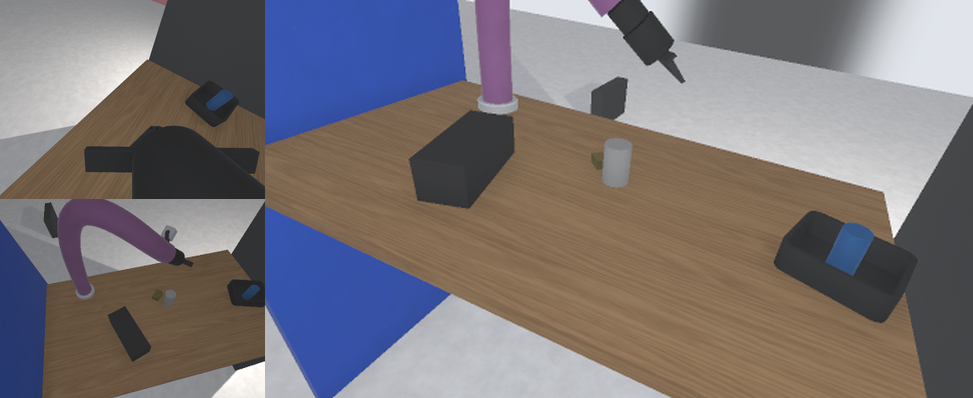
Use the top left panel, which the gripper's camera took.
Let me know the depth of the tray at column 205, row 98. Around 0.433 metres.
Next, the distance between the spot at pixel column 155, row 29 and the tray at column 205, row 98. Around 2.472 metres.
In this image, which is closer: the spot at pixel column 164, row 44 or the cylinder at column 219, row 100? The cylinder at column 219, row 100.
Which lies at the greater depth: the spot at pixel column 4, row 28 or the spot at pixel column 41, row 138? The spot at pixel column 4, row 28.
